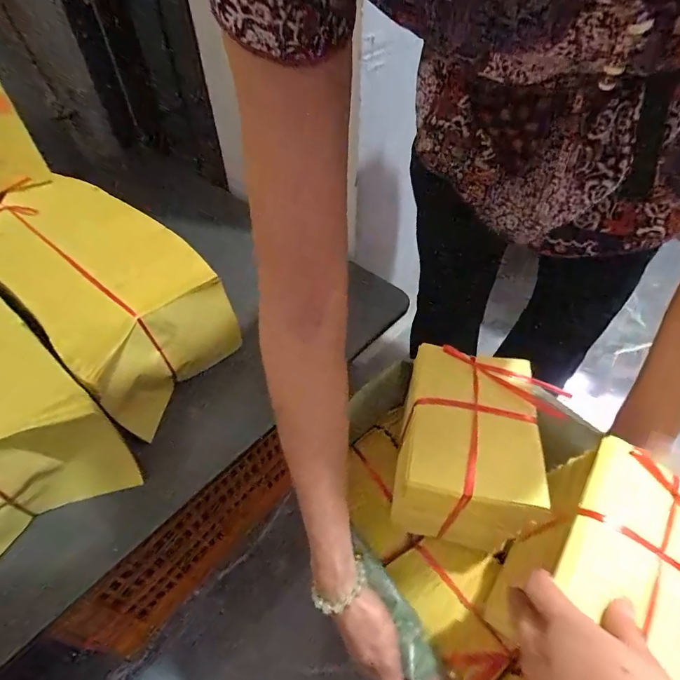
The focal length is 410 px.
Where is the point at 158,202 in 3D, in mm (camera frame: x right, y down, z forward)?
(-315, -240, 722)

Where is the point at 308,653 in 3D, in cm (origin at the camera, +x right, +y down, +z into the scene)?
(-5.8, 57.4, 76.1)

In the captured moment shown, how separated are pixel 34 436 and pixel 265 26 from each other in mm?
475

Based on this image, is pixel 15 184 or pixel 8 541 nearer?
pixel 8 541

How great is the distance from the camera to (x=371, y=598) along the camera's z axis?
360 millimetres

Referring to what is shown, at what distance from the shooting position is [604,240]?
55.4 cm

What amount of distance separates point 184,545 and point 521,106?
84.8cm

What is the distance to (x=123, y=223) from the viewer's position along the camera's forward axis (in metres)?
0.954

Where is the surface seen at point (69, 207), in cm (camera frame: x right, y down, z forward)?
(-52.7, -25.7, 80.7)

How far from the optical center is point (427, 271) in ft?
2.249

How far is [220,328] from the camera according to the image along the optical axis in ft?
2.220

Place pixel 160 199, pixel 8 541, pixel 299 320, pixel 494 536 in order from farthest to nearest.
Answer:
pixel 160 199, pixel 8 541, pixel 494 536, pixel 299 320

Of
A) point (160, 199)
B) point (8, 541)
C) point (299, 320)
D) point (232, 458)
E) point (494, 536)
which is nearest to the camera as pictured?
point (299, 320)

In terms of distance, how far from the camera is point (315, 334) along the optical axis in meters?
0.324

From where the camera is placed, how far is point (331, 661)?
2.446 ft

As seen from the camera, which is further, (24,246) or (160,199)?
(24,246)

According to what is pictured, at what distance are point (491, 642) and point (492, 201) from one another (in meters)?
0.489

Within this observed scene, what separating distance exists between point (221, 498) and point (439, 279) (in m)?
0.567

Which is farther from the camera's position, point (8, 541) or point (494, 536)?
point (8, 541)

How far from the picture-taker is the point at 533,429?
0.383m

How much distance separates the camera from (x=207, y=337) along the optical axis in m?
0.656

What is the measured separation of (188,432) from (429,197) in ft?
1.805

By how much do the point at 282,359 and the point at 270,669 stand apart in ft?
2.417
